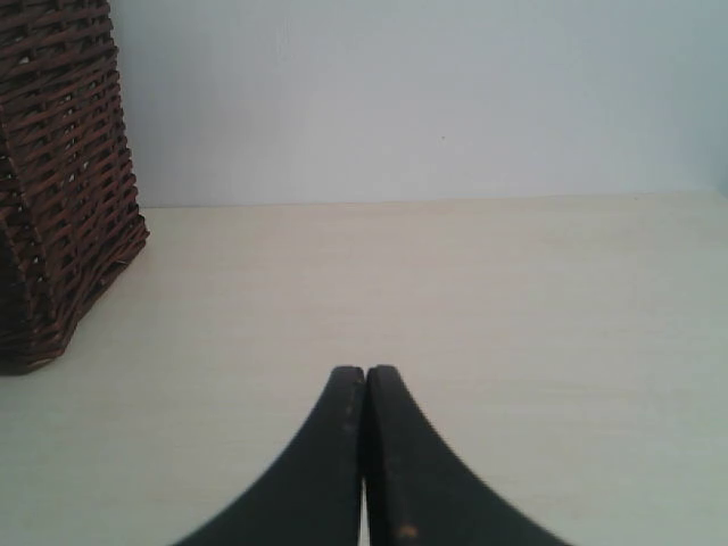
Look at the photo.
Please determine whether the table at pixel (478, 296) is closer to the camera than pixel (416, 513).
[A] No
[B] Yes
[A] No
